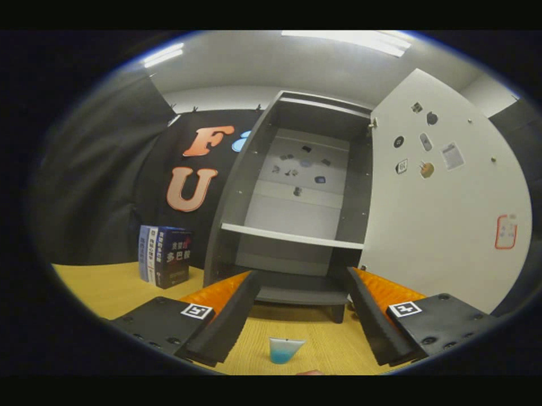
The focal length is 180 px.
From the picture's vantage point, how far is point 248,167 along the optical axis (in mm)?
592

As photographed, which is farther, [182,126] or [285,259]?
[182,126]

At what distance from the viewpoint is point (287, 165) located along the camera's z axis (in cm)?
81.6

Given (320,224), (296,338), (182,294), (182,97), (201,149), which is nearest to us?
(296,338)

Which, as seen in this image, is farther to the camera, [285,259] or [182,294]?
[285,259]

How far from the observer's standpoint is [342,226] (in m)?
0.698

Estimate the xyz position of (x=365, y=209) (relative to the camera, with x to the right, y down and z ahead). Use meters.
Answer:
(0.301, 0.022, 0.541)

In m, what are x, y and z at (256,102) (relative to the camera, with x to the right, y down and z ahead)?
(-0.303, -1.763, 2.448)

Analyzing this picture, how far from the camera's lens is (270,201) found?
783 millimetres

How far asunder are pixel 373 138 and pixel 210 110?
1250 millimetres

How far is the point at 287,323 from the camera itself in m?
0.460

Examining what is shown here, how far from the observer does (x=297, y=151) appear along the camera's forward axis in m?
0.833

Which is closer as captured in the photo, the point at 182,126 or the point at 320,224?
the point at 320,224

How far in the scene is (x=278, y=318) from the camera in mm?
489

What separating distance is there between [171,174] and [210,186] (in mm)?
332

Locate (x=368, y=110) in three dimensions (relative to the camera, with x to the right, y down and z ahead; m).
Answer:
(0.369, -0.441, 0.581)

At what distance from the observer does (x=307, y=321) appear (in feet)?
1.567

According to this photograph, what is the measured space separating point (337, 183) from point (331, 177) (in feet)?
0.142

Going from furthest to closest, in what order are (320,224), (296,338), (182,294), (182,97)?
1. (182,97)
2. (320,224)
3. (182,294)
4. (296,338)

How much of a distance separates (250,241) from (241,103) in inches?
100.78

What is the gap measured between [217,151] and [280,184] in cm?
53.5

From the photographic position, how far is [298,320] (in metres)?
0.483

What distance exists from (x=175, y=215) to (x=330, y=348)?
1.064m
